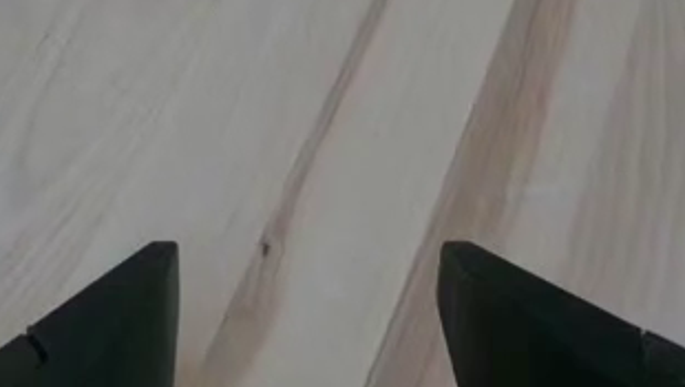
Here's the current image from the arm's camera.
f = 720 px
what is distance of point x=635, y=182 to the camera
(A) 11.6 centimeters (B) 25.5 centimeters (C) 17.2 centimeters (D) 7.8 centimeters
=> B
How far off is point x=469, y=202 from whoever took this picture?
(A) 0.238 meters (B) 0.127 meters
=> A
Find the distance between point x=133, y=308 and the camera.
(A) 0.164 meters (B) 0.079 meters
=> B
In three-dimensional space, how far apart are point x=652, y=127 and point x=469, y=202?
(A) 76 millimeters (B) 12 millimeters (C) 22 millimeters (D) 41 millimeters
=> A
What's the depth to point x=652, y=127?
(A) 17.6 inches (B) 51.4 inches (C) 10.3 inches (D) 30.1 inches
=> C
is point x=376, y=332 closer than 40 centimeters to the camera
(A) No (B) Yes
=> B
